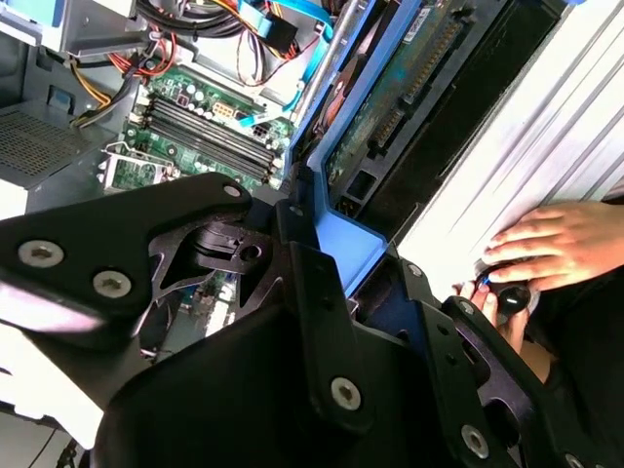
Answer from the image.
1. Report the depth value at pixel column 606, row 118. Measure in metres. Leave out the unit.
0.402
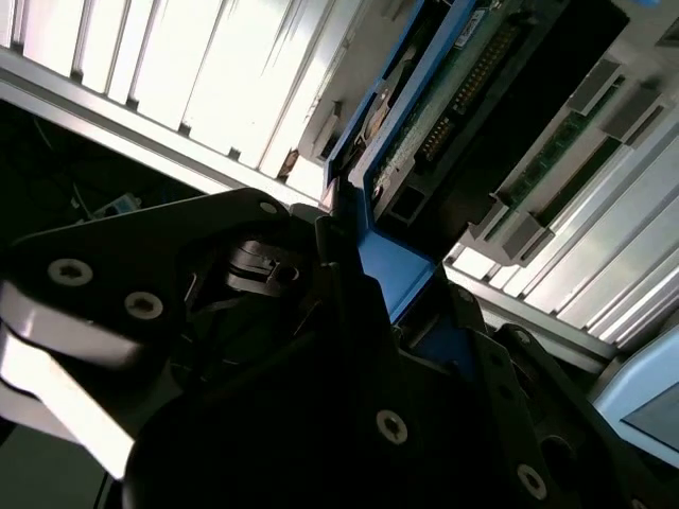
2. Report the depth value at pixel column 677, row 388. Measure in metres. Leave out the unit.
0.385
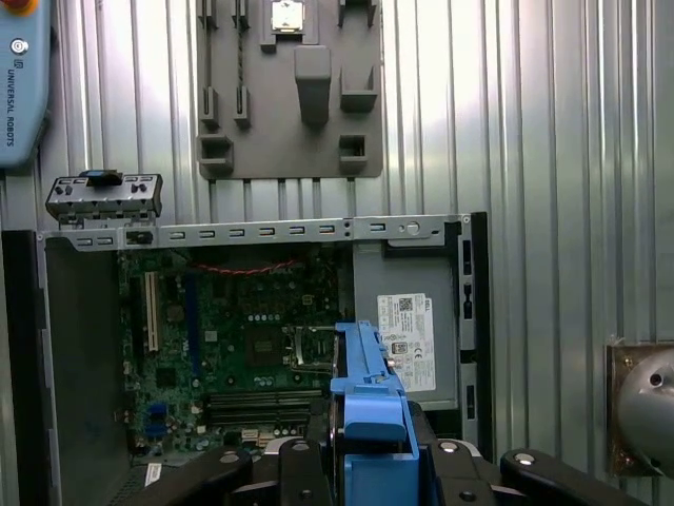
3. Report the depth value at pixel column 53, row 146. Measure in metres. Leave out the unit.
0.465
